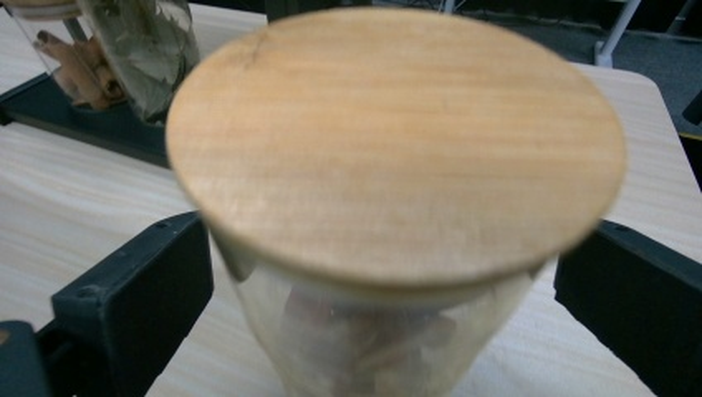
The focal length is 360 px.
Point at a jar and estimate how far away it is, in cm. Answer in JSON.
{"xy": [143, 28], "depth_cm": 23.1}
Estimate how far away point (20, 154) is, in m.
0.283
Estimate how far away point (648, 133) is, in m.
0.300
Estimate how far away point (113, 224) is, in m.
0.236
